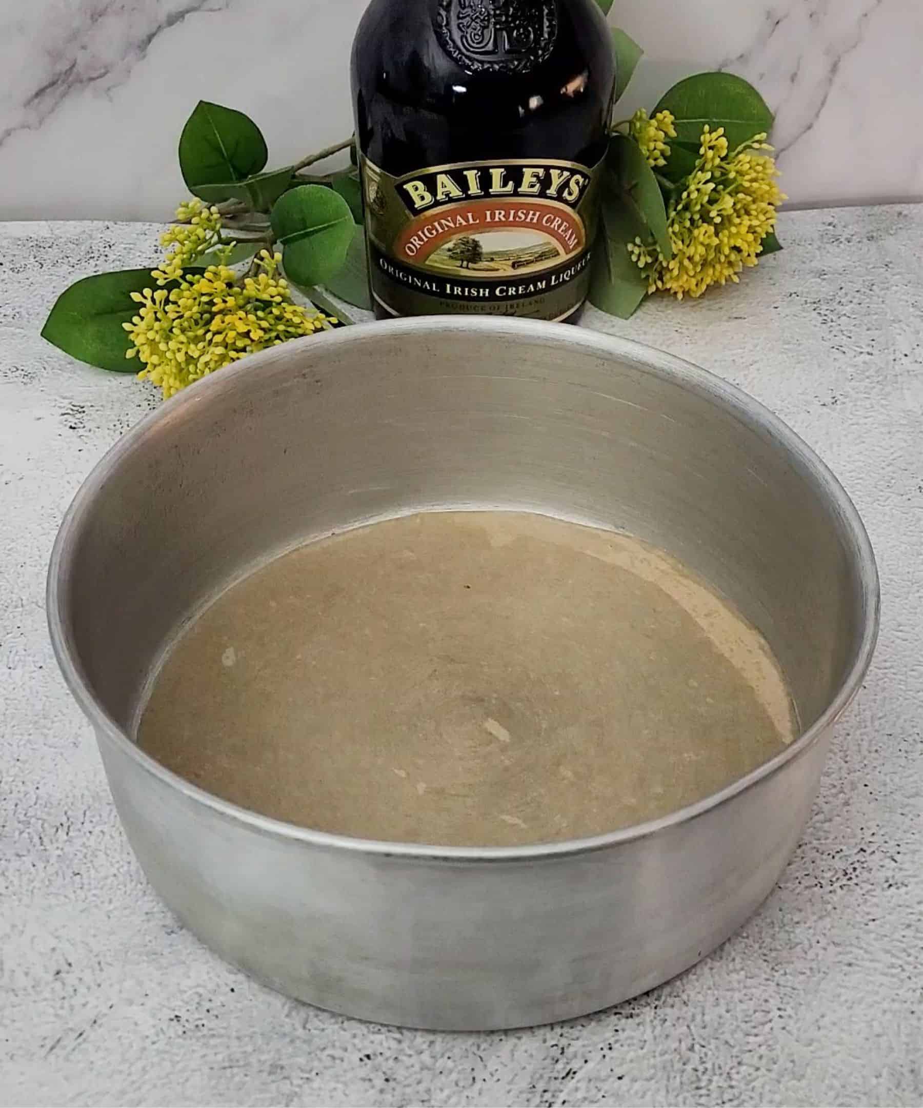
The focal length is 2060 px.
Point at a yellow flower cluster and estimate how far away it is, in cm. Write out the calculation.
Location: (215, 321)
Edges: (128, 350), (333, 319)
Size in the image = √((333 − 128)² + (350 − 319)²) = 207 px
True size ≈ 6.3 cm
Depth = focal length × true size / size in the image = 2060 × 6.3 / 207 = 62.7 cm
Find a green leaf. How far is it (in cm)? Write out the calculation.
Location: (639, 188)
Edges: (615, 135), (671, 256)
Size in the image = √((671 − 615)² + (256 − 135)²) = 133 px
True size ≈ 4.3 cm
Depth = focal length × true size / size in the image = 2060 × 4.3 / 133 = 66.6 cm
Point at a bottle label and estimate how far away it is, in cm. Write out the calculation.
Location: (482, 237)
Edges: (369, 241), (593, 233)
Size in the image = √((593 − 369)² + (241 − 233)²) = 224 px
True size ≈ 7.0 cm
Depth = focal length × true size / size in the image = 2060 × 7.0 / 224 = 64.4 cm
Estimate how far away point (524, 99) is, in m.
0.608
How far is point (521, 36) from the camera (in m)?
0.604
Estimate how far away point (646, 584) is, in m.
0.628
